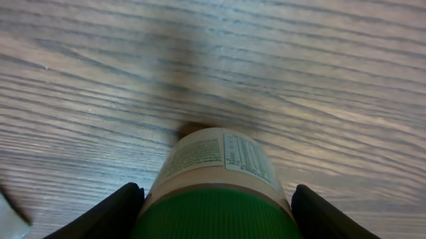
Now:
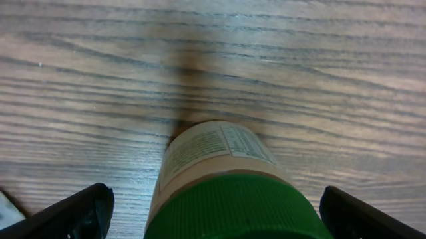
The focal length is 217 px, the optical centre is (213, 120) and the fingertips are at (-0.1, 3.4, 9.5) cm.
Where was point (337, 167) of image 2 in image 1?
[295, 180]
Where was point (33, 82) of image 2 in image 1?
[37, 82]
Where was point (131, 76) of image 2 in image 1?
[126, 86]
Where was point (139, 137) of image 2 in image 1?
[127, 139]
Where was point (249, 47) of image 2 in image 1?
[229, 73]
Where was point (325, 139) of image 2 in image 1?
[285, 155]
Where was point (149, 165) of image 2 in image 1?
[132, 165]
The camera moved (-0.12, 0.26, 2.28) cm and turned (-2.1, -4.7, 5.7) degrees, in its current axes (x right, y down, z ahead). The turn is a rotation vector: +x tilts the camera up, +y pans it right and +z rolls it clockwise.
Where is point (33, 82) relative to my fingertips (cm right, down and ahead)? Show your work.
In image 1: (37, 82)
Lens distortion: small
Corrected for the turn = (37, 82) rotated by (2.1, 4.7, -5.7) degrees = (61, 92)
Parallax in x = 61 − 33 = 28 px
Pixels from centre = 61 − 213 = -152 px
Depth = (focal length × move right − pixels from centre × move ahead) / parallax = (217 × (-0.12) − (-152) × 2.28) / 28 = (-26.04 − (-346.56)) / 28 = 320.52 / 28 = 11.4 cm
Right of the camera ≈ -9.6 cm
Down from the camera ≈ -2.0 cm
Offset = (right, down, depth) − fingertips = (-9.6, -2.0, 11.4) − (-0.1, 3.4, 9.5) = (-9.5, -5.4, 1.9) cm
Is that point where the fingertips would close? no
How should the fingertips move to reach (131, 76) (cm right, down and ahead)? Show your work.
In image 1: (126, 86)
Lens distortion: small
Corrected for the turn = (126, 86) rotated by (2.1, 4.7, -5.7) degrees = (142, 87)
Parallax in x = 142 − 131 = 11 px
Pixels from centre = 142 − 213 = -71 px
Depth = (focal length × move right − pixels from centre × move ahead) / parallax = (217 × (-0.12) − (-71) × 2.28) / 11 = (-26.04 − (-161.88)) / 11 = 135.84 / 11 = 12.3 cm
Right of the camera = (x − centre x) × depth / focal length = (131 − 213) × 12.3 / 217 = -4.6 cm
Down from the camera = (y − centre y) × depth / focal length = (76 − 120) × 12.3 / 217 = -2.5 cm
Offset = (right, down, depth) − fingertips = (-4.6, -2.5, 12.3) − (-0.1, 3.4, 9.5) = (-4.5, -5.9, 2.8) cm
Is that point where the fingertips would close? no
